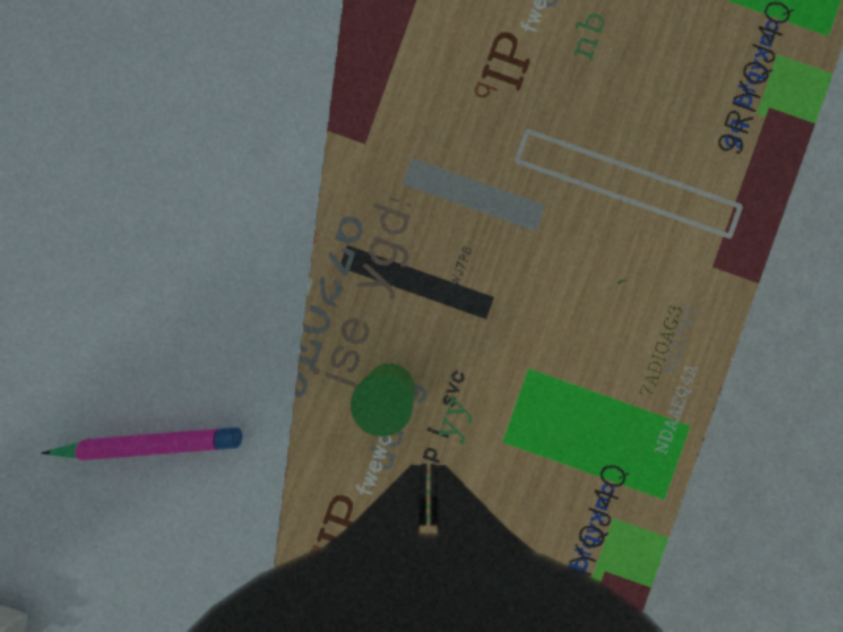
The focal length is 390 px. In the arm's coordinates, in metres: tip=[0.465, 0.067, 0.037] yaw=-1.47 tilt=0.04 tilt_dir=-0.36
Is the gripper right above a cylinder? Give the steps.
Cylinder: pixel (383, 400)
Where the gripper would land: (425, 401)
Offset right in the picture ≈ -0.023 m
Offset up in the picture ≈ 0.011 m
Picture right, in the arm's axes = (cos(yaw), sin(yaw)) = (cos(-1.47), sin(-1.47)) = (0.101, -0.995)
Picture up, in the arm's axes = (-sin(yaw), cos(yaw)) = (0.995, 0.101)
Move = offset right · picture right + offset up · picture up = -0.023 · (0.101, -0.995) + 0.011 · (0.995, 0.101) = (0.009, 0.024) m
New position = tip + move = (0.465, 0.067) + (0.009, 0.024) = (0.474, 0.091) m
Distance to move = √(0.009² + 0.024²) = 0.026 m
Lined up (within 0.02 m)? 0.026 ≥ 0.02, so no
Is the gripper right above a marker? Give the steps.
Marker: pixel (150, 444)
Where the gripper would land: (425, 401)
Offset right in the picture ≈ -0.171 m
Offset up in the picture ≈ -0.024 m
Picture right, in the arm's axes = (cos(yaw), sin(yaw)) = (cos(-1.47), sin(-1.47)) = (0.101, -0.995)
Picture up, in the arm's axes = (-sin(yaw), cos(yaw)) = (0.995, 0.101)
Move = offset right · picture right + offset up · picture up = -0.171 · (0.101, -0.995) + (-0.024) · (0.995, 0.101) = (-0.041, 0.168) m
New position = tip + move = (0.465, 0.067) + (-0.041, 0.168) = (0.424, 0.235) m
Distance to move = √((-0.041)² + 0.168²) = 0.173 m
Lined up (within 0.02 m)? 0.173 ≥ 0.02, so no
